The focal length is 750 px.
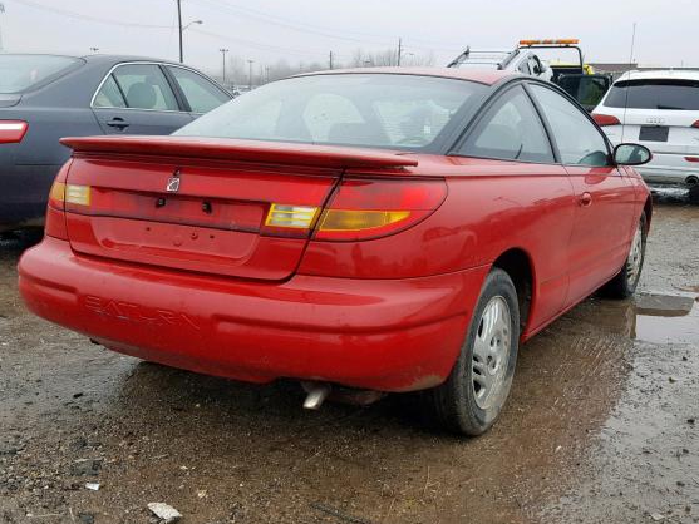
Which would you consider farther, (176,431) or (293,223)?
(176,431)

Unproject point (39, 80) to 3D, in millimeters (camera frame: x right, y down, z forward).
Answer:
(-2233, -1306, 5384)

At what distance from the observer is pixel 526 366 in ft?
12.6

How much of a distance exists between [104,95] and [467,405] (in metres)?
4.07

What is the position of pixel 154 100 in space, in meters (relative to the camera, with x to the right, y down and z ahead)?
(-1.61, -1.33, 6.19)

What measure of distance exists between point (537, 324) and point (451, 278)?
1060mm

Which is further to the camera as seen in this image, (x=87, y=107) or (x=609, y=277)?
(x=87, y=107)

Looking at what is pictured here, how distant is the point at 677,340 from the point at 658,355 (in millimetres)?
343

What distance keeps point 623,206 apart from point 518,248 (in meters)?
1.71

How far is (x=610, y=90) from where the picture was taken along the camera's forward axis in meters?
9.89

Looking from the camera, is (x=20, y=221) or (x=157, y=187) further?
(x=20, y=221)

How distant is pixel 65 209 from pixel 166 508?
1187mm

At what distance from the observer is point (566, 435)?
3057mm

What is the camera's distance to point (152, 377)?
346 centimetres

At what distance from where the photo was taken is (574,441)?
3.00 metres

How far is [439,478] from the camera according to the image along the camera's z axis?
8.74ft

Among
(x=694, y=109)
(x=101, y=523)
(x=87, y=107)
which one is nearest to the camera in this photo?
(x=101, y=523)

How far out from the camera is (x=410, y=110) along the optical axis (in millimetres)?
3109

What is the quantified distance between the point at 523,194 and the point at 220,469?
1574 mm

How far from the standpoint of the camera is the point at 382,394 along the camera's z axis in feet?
8.62

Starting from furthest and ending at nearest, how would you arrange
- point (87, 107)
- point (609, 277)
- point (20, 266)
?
point (87, 107) → point (609, 277) → point (20, 266)

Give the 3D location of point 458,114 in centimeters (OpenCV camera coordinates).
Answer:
(44, -59, 303)

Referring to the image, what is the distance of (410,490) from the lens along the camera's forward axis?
2.57 metres
